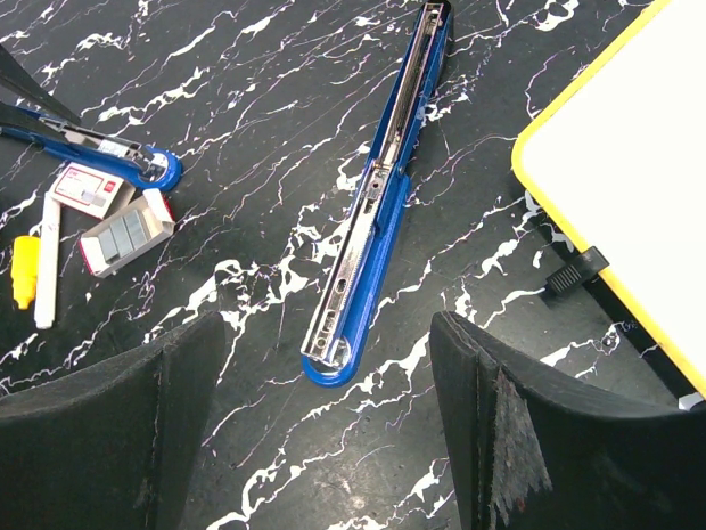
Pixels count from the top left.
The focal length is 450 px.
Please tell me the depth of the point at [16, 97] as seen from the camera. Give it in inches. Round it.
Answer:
approx. 16 inches
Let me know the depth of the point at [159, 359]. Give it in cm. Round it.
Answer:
approx. 10 centimetres
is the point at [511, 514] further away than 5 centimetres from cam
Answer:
yes
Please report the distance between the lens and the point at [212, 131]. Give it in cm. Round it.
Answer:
approx. 38 centimetres
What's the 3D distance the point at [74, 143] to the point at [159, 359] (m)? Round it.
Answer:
approx. 0.36 metres
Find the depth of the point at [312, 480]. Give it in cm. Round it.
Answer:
approx. 27 centimetres
